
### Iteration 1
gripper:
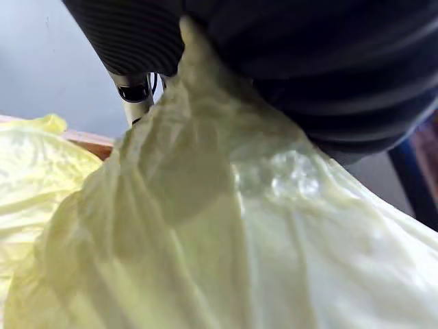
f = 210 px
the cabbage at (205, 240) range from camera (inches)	2.3
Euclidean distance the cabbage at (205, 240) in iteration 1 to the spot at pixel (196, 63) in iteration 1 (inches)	2.0

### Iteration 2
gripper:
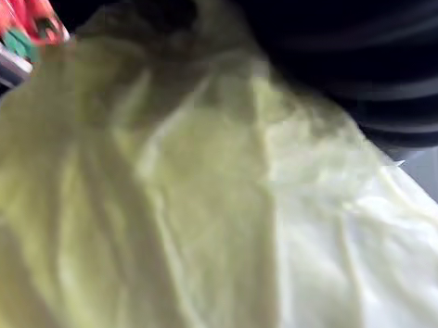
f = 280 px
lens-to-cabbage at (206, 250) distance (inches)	2.2

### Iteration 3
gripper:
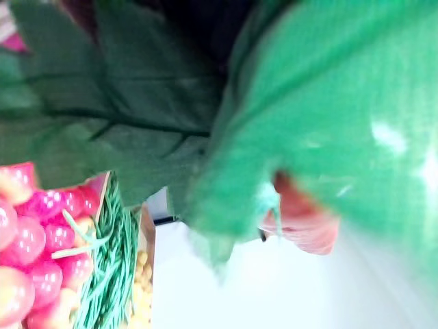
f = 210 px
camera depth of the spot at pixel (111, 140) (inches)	3.7
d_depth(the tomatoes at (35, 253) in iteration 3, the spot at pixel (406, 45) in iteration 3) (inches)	8.6
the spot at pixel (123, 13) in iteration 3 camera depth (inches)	2.8
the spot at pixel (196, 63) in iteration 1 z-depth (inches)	2.4
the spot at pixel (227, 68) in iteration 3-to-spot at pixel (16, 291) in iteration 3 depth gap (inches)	5.4
